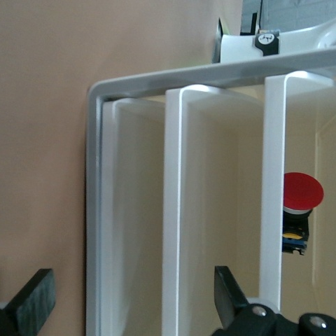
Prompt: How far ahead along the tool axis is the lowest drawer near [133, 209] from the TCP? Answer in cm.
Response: 9.6 cm

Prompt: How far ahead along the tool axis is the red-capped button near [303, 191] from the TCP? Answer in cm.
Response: 6.0 cm

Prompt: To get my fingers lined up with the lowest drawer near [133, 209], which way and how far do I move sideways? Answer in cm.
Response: left by 0.8 cm

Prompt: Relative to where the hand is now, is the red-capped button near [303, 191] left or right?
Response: right

